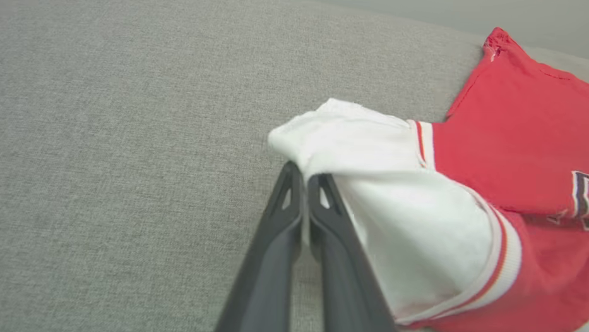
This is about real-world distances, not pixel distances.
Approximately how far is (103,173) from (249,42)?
0.170 meters

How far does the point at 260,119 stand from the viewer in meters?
0.221

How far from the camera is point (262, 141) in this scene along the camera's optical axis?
0.687ft

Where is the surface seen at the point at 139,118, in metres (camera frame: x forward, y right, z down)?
(0.206, -0.105, -0.032)

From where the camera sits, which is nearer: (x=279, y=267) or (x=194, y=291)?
(x=279, y=267)

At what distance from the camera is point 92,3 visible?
291 mm

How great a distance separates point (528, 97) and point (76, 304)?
389 mm

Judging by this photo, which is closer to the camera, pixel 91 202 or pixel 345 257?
pixel 345 257

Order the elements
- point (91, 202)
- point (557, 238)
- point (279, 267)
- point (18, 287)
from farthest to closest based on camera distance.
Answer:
point (557, 238) → point (91, 202) → point (18, 287) → point (279, 267)

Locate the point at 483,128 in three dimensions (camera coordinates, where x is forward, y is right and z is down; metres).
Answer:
(0.252, 0.157, -0.031)

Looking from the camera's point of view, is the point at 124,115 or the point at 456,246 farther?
the point at 124,115

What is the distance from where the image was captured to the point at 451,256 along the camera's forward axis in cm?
11.7

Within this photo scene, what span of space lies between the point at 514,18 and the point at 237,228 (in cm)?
70.8

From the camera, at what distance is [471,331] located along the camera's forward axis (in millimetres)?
156

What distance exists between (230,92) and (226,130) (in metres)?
0.039

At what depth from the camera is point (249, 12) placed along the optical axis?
1.046 ft

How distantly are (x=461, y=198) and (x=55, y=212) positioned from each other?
19.8 cm

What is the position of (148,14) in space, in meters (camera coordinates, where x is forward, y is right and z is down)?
(0.286, -0.141, -0.147)

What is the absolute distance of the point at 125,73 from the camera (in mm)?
230

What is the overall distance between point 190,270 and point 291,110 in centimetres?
13.0

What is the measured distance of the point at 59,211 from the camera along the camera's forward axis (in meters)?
0.163

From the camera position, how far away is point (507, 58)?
340mm

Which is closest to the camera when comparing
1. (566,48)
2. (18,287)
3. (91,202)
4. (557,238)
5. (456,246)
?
(456,246)
